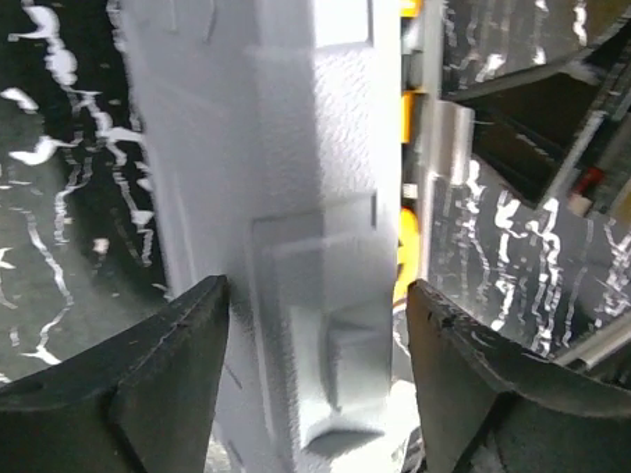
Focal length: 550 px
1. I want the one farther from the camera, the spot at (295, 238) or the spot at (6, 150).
The spot at (6, 150).
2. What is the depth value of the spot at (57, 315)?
23.9 centimeters.
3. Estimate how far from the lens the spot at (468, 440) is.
8.8 centimeters.
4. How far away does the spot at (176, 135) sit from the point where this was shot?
16.5 centimeters.
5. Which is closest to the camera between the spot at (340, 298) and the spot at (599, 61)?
The spot at (340, 298).
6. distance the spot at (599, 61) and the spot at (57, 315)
24.8 centimeters.
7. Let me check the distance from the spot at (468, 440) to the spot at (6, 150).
19.2 centimeters.
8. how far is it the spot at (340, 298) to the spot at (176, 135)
7.7 centimeters.
